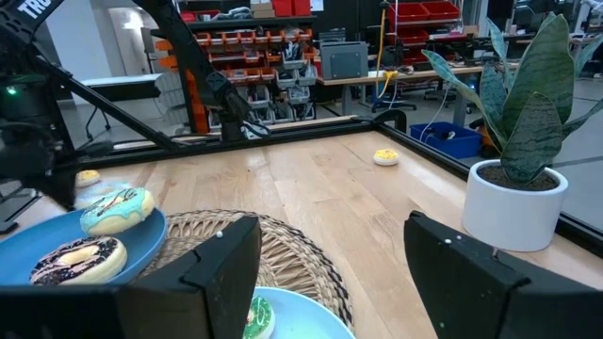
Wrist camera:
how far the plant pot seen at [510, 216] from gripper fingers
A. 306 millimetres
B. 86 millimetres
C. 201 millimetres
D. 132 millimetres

A

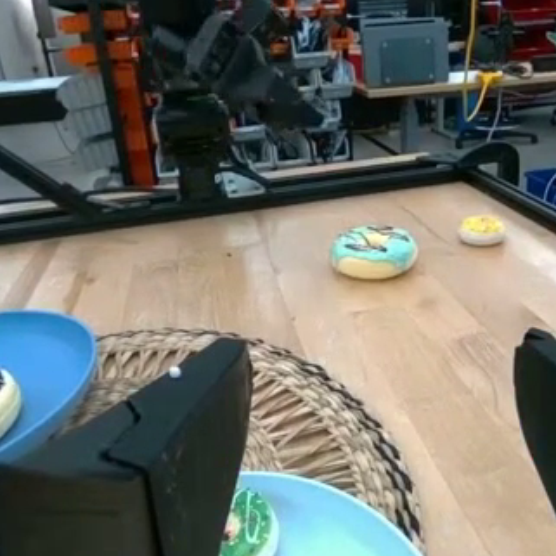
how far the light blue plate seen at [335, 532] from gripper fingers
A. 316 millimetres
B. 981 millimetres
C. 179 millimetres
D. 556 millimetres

C

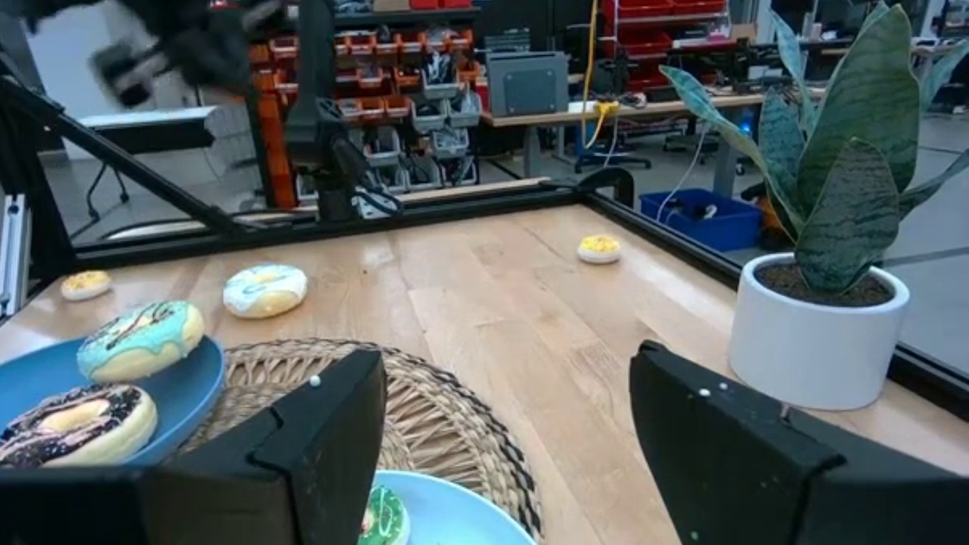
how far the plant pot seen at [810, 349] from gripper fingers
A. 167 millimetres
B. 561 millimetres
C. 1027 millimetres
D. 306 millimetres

D

